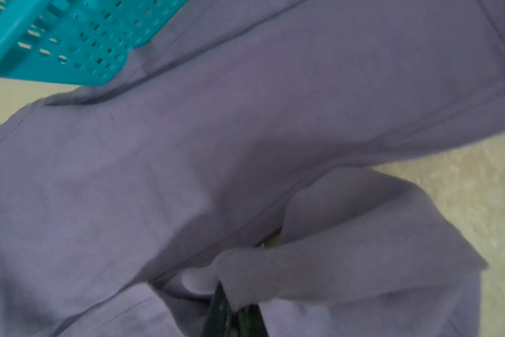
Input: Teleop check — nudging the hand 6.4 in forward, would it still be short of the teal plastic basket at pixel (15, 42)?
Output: no
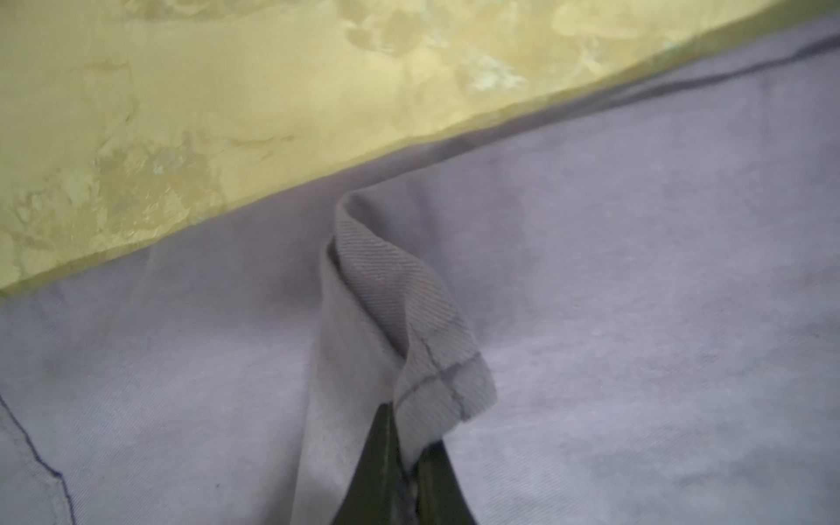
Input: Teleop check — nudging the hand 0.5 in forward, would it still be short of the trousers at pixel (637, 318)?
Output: yes
